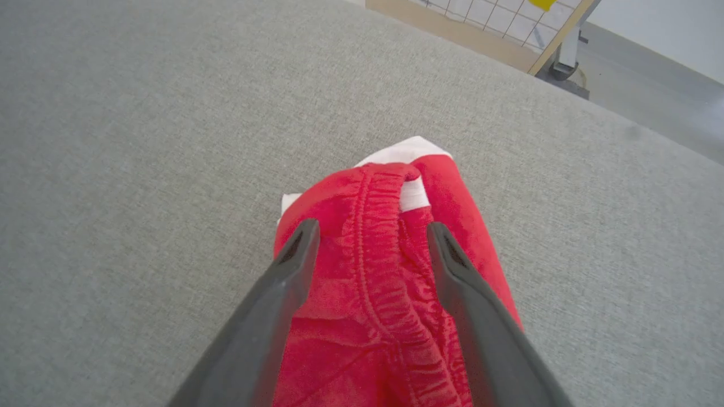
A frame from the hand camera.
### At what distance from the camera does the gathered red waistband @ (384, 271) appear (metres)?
0.104 metres.

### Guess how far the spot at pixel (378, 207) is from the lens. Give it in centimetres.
10.8 centimetres.

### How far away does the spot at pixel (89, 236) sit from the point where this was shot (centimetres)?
14.8 centimetres.

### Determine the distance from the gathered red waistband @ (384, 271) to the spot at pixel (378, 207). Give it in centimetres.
2.4 centimetres.

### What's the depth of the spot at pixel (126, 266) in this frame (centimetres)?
14.4 centimetres.

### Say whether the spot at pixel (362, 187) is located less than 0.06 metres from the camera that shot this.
No.

